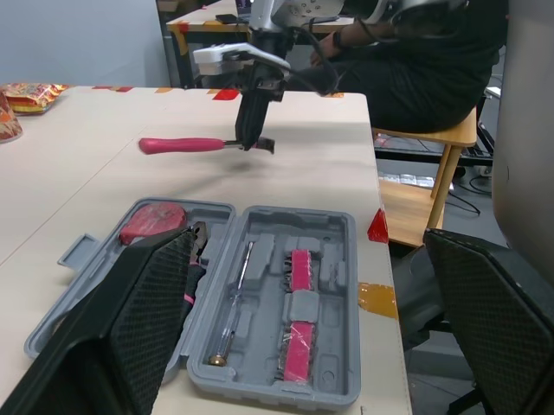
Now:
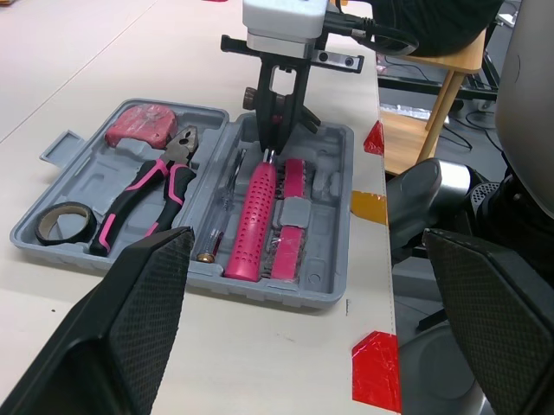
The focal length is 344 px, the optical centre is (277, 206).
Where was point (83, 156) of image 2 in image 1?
[98, 257]
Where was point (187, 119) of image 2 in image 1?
[196, 215]
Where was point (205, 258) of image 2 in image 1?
[217, 360]
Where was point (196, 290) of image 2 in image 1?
[208, 395]
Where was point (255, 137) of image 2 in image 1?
[261, 230]
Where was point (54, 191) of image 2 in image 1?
[70, 295]
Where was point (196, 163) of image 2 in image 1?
[206, 259]
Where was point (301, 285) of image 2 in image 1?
[315, 386]
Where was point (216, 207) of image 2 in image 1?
[227, 304]
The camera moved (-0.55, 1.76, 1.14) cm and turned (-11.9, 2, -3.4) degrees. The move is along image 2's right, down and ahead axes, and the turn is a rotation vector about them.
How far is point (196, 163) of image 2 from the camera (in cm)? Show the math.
Same point in image 1: (206, 259)
Lens distortion: small
Without the rotation = (206, 259) rotated by (11.9, -2, 3.4) degrees = (193, 183)
Parallax in y = 183 - 163 = 20 px
Pixels from centre = 183 - 206 = -23 px
Depth = (focal length · move down - pixels from centre · move ahead) / parallax = (344 · 1.76 - (-23) · 1.14) / 20 = (605.44 - (-26.22)) / 20 = 631.66 / 20 = 31.6 cm
